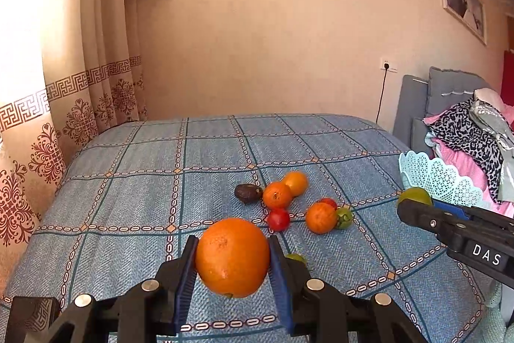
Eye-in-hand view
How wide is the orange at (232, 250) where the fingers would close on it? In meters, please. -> 0.034 m
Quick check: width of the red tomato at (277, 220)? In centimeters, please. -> 2.9 cm
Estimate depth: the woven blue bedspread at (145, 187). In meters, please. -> 0.334 m
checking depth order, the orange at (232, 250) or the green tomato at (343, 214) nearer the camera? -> the orange
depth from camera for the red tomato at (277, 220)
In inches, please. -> 10.5 in
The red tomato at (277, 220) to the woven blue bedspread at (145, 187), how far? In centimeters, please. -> 20.2 cm
